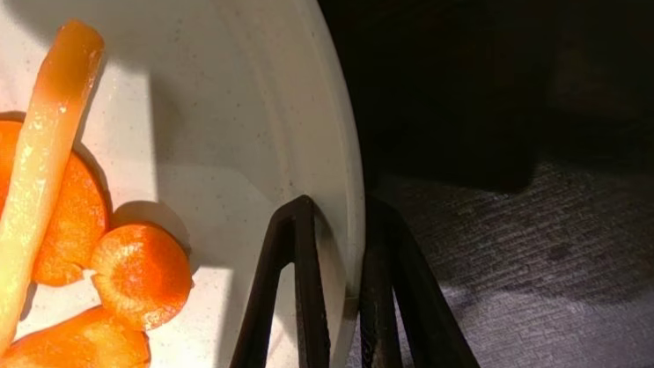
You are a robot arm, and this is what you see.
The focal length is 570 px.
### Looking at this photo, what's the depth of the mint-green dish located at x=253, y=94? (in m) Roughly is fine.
0.13 m

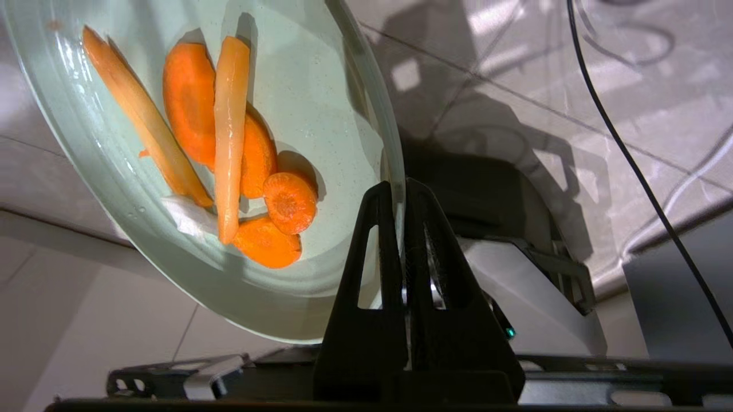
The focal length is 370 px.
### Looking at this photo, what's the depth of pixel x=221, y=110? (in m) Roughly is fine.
0.14 m

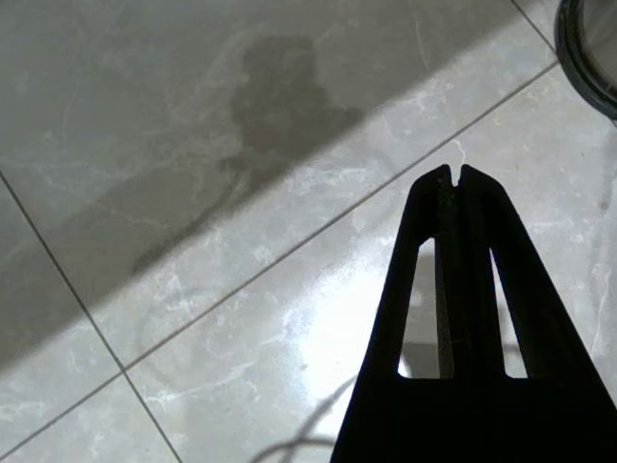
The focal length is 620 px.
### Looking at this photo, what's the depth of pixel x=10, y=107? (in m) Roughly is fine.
0.79 m

